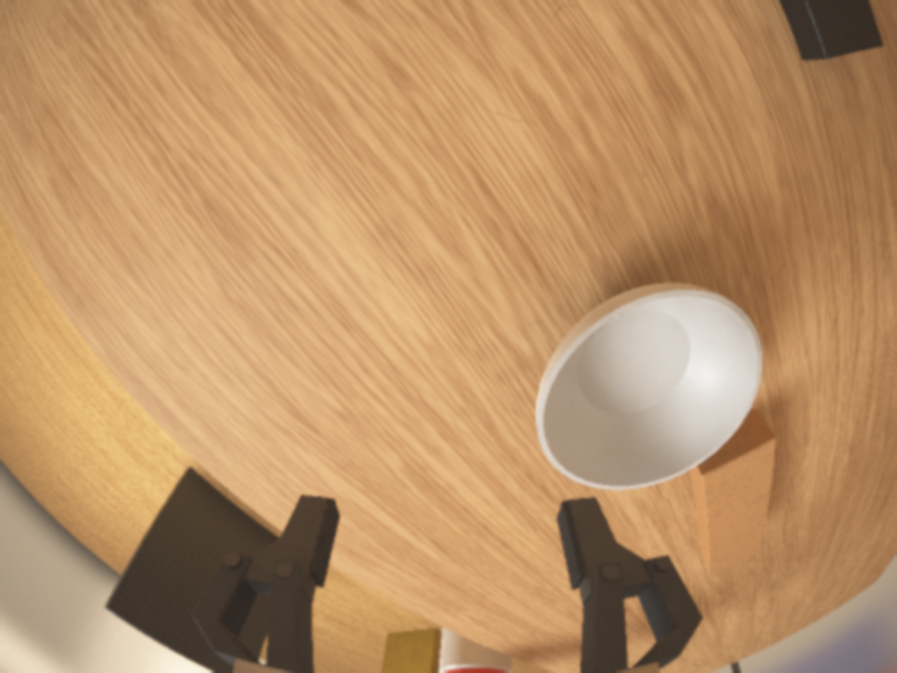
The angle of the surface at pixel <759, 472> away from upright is 90 degrees.
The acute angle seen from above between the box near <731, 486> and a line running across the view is 60 degrees.
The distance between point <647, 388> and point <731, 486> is 8.1 centimetres.
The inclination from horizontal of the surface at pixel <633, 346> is 0 degrees.
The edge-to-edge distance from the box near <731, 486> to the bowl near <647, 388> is 2.1 centimetres.
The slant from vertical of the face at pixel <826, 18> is 90 degrees.
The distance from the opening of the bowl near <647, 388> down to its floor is 2.8 centimetres.
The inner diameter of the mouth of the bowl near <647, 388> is 8.8 centimetres.
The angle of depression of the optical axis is 60 degrees.
